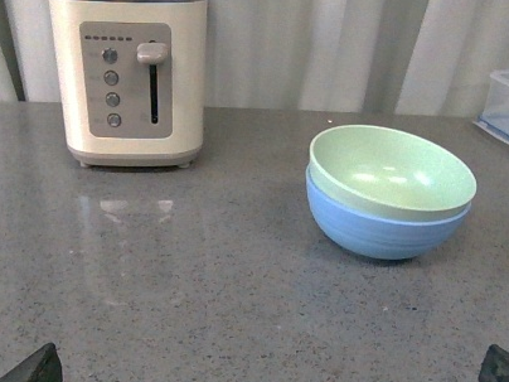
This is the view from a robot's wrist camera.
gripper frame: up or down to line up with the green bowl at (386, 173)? Down
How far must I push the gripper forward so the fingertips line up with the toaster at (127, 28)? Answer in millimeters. Roughly 428 mm
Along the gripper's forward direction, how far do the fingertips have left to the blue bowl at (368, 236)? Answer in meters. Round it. Roughly 0.27 m
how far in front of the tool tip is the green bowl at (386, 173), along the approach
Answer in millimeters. Roughly 377 mm
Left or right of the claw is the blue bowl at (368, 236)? Right
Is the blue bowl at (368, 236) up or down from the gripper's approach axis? Down
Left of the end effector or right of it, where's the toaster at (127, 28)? Left
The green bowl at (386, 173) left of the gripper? No
